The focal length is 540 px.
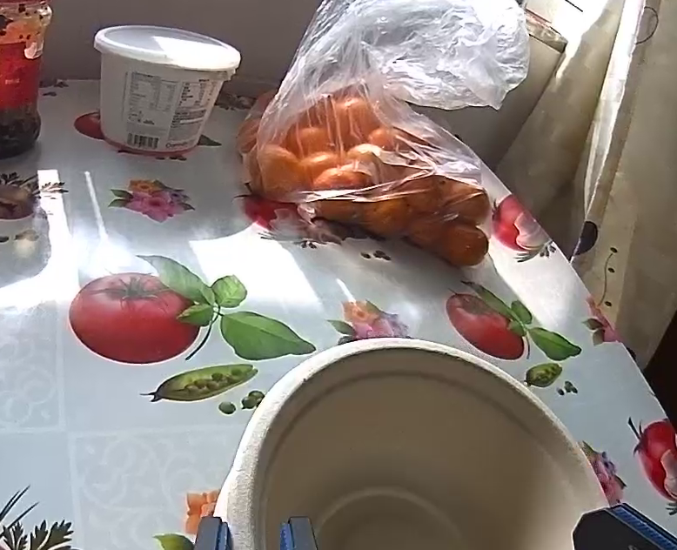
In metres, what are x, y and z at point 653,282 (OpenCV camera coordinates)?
(0.368, -0.013, 0.550)

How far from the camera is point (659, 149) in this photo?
51.5 cm

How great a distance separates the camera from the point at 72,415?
205 mm

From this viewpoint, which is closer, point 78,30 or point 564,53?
point 78,30

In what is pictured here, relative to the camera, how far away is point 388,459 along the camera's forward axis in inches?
7.10

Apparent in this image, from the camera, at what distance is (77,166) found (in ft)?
1.20

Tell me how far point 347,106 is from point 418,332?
22.1 cm

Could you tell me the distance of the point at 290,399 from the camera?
14.5cm

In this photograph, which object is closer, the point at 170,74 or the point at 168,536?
the point at 168,536

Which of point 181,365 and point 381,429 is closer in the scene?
point 381,429

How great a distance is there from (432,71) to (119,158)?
246 mm

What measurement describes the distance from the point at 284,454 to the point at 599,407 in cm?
31.6

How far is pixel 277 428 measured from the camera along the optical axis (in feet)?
0.46

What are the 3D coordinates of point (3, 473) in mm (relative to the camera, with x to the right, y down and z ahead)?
(-133, 74, 170)

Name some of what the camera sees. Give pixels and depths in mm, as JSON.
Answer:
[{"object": "table", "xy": [10, 335], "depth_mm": 224}, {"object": "top bowl", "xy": [426, 510], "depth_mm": 182}]

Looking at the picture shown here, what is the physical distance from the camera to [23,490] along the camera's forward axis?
0.554ft

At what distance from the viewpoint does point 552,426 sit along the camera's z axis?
0.17 metres

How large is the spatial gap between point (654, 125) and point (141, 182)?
0.53 m
